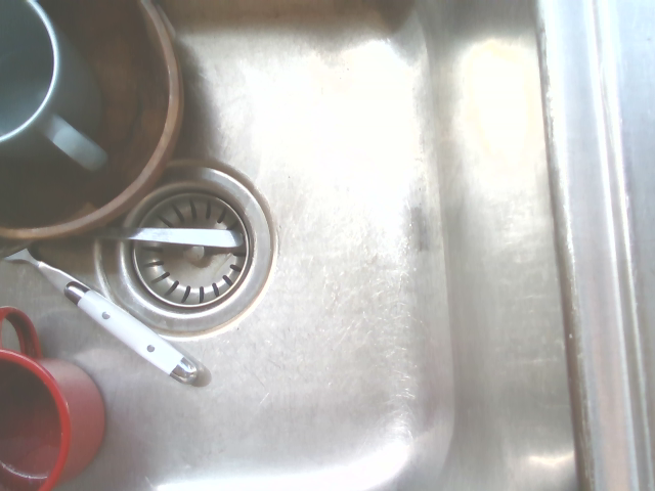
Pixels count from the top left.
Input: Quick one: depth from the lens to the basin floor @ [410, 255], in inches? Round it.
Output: Around 17 inches.
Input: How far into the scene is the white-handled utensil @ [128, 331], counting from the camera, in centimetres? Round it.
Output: Around 41 centimetres.
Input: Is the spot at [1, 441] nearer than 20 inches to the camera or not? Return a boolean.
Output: True
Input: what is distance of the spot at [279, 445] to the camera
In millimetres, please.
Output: Around 414 millimetres.
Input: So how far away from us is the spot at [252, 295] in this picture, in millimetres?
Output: Around 423 millimetres.
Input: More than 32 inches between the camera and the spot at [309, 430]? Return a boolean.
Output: False
